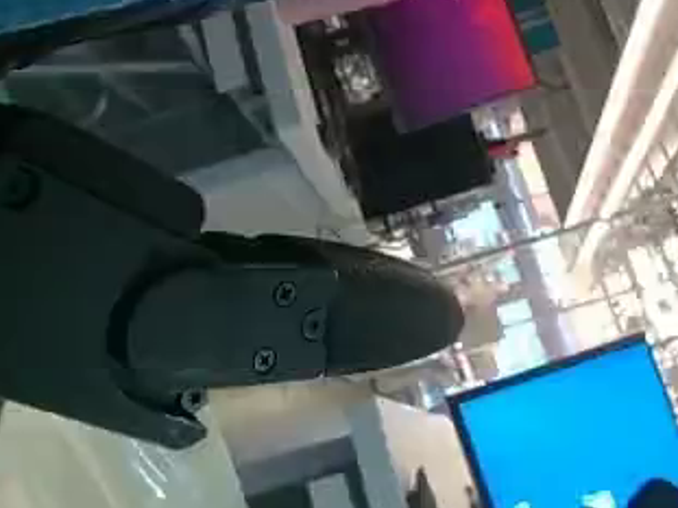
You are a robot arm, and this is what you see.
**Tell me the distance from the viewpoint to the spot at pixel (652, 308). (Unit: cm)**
553.9 cm

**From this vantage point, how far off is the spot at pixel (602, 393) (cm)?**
138.7 cm

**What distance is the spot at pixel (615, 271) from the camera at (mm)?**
5567 mm

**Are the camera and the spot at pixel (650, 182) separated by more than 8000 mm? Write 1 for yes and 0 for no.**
0

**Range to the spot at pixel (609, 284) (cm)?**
556.3 cm

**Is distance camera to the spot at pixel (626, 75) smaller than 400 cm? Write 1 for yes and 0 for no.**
0

